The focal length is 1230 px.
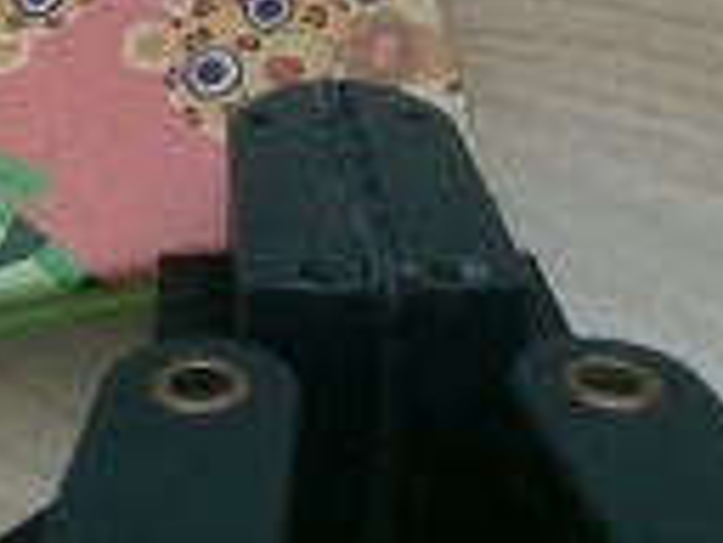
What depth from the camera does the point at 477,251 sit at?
0.08m

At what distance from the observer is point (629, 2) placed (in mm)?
142

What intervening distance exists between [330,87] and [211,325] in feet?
0.08

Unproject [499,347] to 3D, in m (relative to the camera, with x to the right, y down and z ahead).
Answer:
(0.008, 0.005, 0.079)

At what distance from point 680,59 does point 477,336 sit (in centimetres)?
7.2

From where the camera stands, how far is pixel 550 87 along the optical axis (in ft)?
0.45

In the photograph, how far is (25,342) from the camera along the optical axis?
0.409ft

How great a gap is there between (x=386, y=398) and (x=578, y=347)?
0.48 inches

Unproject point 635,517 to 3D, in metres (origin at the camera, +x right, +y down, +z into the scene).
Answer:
(0.013, 0.012, 0.065)

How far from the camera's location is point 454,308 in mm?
78

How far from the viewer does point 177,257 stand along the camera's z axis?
0.298ft

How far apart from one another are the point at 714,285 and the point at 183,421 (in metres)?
0.07

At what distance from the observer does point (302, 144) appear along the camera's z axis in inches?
3.66

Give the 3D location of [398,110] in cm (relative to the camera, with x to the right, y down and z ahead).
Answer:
(0.3, -1.3, 9.8)

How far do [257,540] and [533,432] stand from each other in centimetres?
1.9

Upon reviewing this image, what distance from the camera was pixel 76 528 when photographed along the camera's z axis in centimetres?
6.2

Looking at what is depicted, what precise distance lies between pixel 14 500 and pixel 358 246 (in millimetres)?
55

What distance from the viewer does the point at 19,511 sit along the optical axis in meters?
0.12
